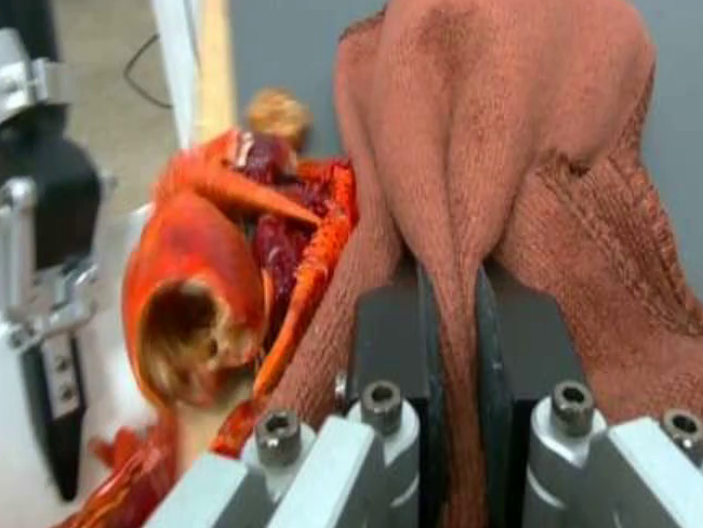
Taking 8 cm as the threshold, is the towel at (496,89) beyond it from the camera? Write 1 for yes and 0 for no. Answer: 1
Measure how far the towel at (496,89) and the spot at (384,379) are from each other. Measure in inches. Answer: 2.7 in.
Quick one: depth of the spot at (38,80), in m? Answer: 0.223 m.
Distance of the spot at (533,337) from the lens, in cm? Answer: 9.2 cm.
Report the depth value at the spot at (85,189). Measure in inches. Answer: 9.1 in.
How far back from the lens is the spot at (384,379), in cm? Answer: 8.8 cm.
